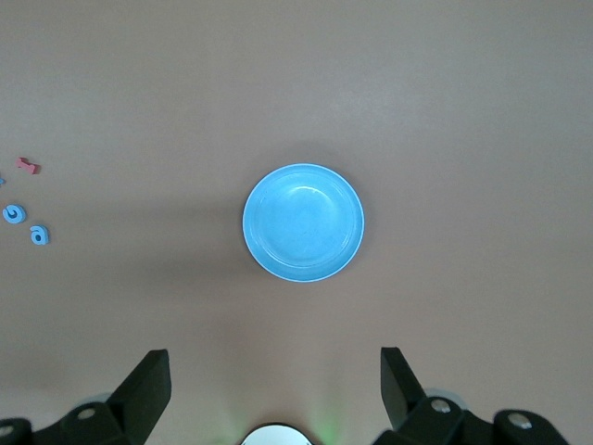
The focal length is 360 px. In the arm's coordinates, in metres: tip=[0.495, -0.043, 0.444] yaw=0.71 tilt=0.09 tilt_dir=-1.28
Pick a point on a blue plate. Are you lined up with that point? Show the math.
Blue plate: at (303, 217)
Going straight down, the gripper lands at: (299, 207)
Error right in the image ≈ 0.007 m
Error up in the image ≈ -0.018 m
Image right, in the arm's axes = (cos(yaw), sin(yaw)) = (cos(0.71), sin(0.71)) = (0.758, 0.652)
Image up, in the arm's axes = (-sin(yaw), cos(yaw)) = (-0.652, 0.758)
Move = error right × image right + error up × image up = 0.007 × (0.758, 0.652) + (-0.018) × (-0.652, 0.758) = (0.017, -0.009) m
Target = tip + move = (0.495, -0.043) + (0.017, -0.009) = (0.512, -0.052) m
Length of the move = √(0.017² + (-0.009)²) = 0.019 m
Lined up (within 0.02 m)? 0.019 < 0.02, so yes
